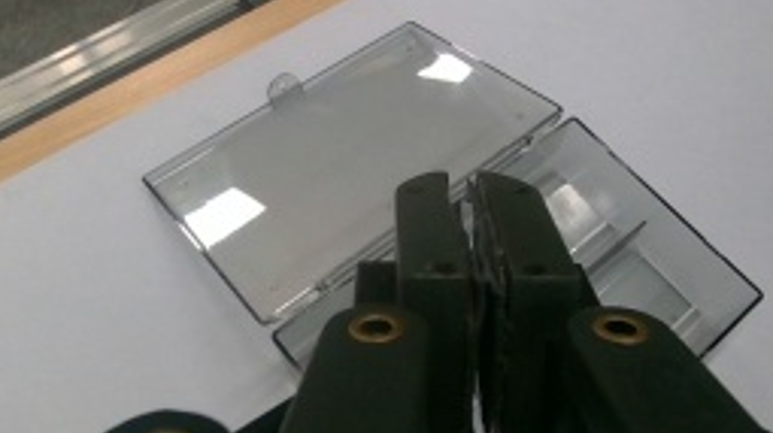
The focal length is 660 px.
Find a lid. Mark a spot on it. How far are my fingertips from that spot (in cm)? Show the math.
Where the fingertips would meet: pixel (447, 217), depth ≈ 10.8 cm
Lid: pixel (277, 192), depth ≈ 34.5 cm
Ahead = object depth - fingertip depth = 34.5 - 10.8 = 23.7 cm
Right of the fingertips ≈ -7.9 cm
Down from the fingertips ≈ -2.3 cm
Straight-line distance = √(ahead² + right² + down²) = √(23.7² + (-7.9)² + (-2.3)²) = 25.1 cm
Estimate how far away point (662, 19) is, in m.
0.428
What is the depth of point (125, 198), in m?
0.342
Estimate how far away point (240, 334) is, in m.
0.316
